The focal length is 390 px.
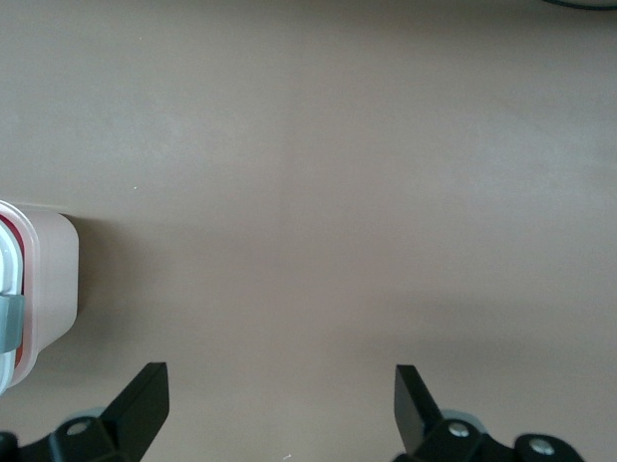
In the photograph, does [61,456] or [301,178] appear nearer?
[61,456]

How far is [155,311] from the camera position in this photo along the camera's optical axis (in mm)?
604

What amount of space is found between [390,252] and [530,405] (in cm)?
34.6

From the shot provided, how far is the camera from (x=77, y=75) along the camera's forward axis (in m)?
0.57

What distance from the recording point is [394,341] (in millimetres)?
610

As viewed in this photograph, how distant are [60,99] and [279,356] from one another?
1.693ft

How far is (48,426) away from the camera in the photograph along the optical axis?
61.6 cm

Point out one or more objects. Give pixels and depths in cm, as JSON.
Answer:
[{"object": "grey clip", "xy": [3, 323], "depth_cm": 44.3}]

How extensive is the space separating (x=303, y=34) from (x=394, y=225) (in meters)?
0.32

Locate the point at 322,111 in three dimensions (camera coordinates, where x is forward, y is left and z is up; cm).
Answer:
(58.2, -2.1, 18.1)

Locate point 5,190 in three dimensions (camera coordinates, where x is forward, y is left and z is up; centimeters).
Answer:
(58.7, 46.2, 6.2)

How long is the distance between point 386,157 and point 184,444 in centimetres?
56.1

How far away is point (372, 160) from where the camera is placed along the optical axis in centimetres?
58.8

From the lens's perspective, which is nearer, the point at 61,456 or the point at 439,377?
the point at 61,456

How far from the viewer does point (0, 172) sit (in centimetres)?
58.5

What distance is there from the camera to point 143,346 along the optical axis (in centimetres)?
60.8

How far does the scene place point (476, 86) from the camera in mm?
581

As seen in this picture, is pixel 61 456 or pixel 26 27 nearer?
pixel 61 456
